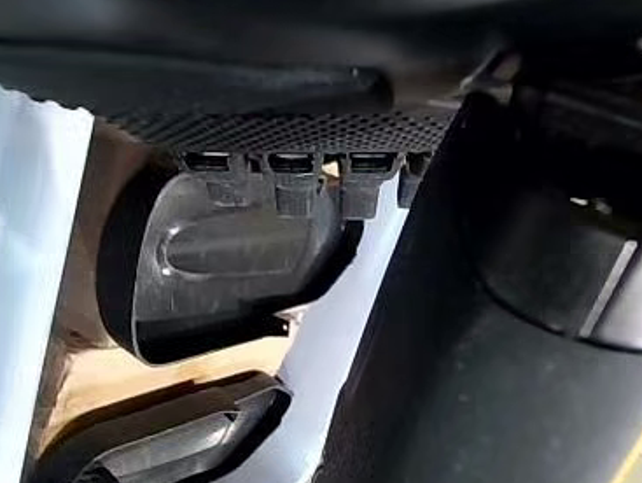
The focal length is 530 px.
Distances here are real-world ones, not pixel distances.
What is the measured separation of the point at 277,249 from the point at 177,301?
3.89 inches

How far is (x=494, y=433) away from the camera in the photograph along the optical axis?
0.209ft

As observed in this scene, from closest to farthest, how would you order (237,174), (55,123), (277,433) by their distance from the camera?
(237,174) → (55,123) → (277,433)

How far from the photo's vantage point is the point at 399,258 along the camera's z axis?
0.069 meters

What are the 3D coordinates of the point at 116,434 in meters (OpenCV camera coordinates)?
(-0.149, 0.143, 0.395)

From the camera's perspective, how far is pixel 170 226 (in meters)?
0.341

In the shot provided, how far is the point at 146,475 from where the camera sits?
0.443 meters

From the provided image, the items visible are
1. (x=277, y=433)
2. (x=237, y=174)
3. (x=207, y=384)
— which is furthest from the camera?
(x=277, y=433)

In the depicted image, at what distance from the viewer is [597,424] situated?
0.202ft

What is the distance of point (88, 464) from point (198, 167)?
0.346 m

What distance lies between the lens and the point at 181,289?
0.378 metres

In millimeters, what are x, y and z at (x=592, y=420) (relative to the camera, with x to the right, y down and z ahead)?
(32, 21, 61)

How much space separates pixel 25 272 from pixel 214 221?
6.10 inches

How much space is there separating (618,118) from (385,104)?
0.083ft

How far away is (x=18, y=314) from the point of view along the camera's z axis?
0.772 feet

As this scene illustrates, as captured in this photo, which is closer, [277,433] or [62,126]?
[62,126]

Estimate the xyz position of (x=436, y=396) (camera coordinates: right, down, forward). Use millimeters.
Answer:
(14, 19, 64)

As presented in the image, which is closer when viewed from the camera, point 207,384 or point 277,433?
point 207,384

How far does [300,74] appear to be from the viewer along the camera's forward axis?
0.058m

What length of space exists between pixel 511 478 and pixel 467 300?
0.025m

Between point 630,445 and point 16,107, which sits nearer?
point 630,445

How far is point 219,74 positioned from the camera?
0.059 metres

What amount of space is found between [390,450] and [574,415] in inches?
0.92
